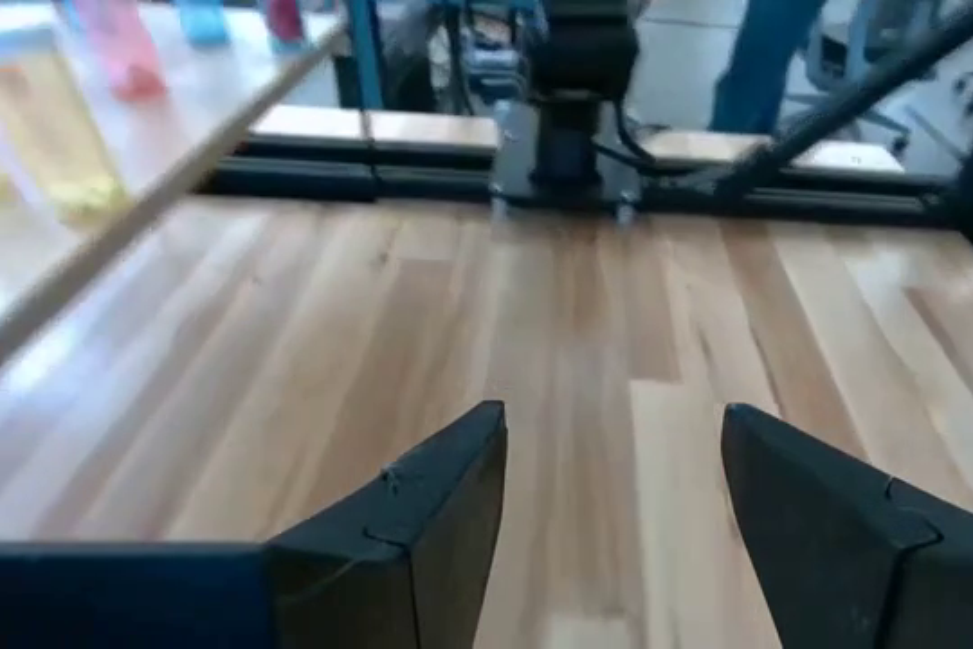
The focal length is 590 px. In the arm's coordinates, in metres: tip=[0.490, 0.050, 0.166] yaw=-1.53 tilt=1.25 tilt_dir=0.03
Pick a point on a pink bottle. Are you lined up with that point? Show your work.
Pink bottle: pixel (119, 38)
Where the gripper would land if it went straight down: below the image
Gap right in the image ≈ -0.223 m
Gap up in the image ≈ 0.221 m
Image right, in the arm's axes = (cos(yaw), sin(yaw)) = (cos(-1.53), sin(-1.53)) = (0.041, -0.999)
Image up, in the arm's axes = (-sin(yaw), cos(yaw)) = (0.999, 0.041)
Move = gap right * image right + gap up * image up = -0.223 * (0.041, -0.999) + 0.221 * (0.999, 0.041) = (0.212, 0.232) m
Goal = tip + move = (0.490, 0.050) + (0.212, 0.232) = (0.702, 0.282) m
Length of the move = sqrt(0.212^2 + 0.232^2) = 0.314 m
Lined up (within 0.02 m)? 0.314 >= 0.02, so no
